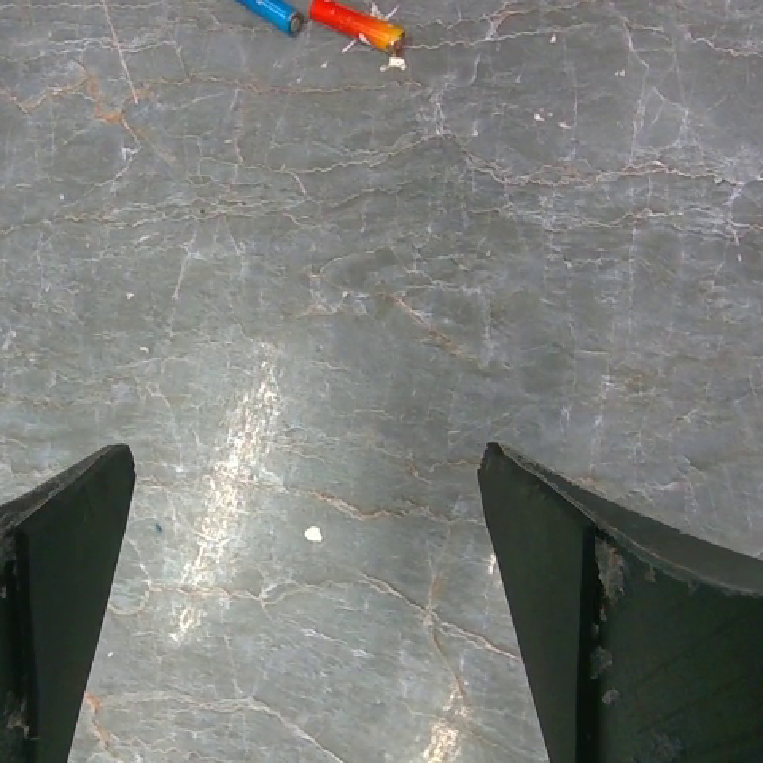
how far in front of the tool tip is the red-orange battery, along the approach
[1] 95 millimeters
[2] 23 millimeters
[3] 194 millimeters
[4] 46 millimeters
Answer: [3]
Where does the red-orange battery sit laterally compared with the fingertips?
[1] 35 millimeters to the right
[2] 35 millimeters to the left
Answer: [1]
